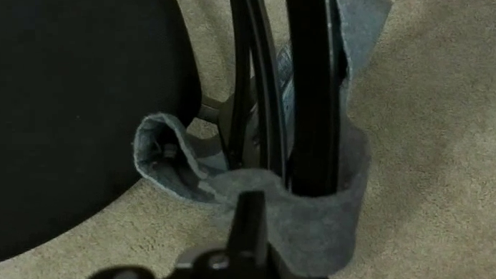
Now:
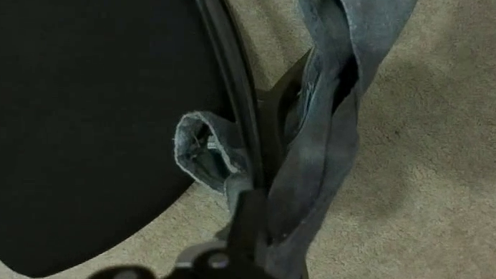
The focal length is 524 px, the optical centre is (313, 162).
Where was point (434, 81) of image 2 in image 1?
[372, 122]
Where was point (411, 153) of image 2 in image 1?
hidden
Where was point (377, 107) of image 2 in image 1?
hidden
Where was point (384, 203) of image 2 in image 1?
hidden
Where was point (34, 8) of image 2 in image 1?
out of view
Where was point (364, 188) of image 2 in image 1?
hidden
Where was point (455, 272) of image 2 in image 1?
out of view
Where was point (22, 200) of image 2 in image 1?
out of view
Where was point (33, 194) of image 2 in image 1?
out of view
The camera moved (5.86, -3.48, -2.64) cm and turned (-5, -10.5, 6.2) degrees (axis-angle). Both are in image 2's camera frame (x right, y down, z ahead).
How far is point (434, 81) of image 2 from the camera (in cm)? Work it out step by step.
In image 1: (372, 122)
Lens distortion: small
Without the rotation = (372, 122) rotated by (5, 10.5, -6.2) degrees = (466, 61)
Disparity in x = 466 − 434 = 32 px
Pixels from centre = 466 − 313 = 153 px
Depth = (focal length × move right − pixels from centre × move ahead) / disparity = (524 × 5.86 − 153 × (-2.64)) / 32 = (3070.64 − (-403.92)) / 32 = 3474.56 / 32 = 108.6 cm
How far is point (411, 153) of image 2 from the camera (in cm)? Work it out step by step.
In image 1: hidden, so can't triangulate
Depth by eye ≈ 113.5 cm
